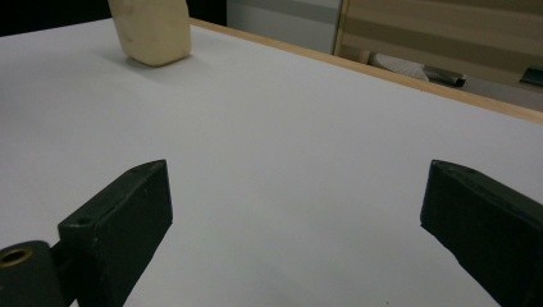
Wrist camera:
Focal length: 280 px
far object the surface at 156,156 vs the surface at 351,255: The surface at 156,156
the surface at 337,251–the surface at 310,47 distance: 1576 mm
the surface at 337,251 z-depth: 178 mm
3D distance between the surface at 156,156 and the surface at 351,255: 176 mm
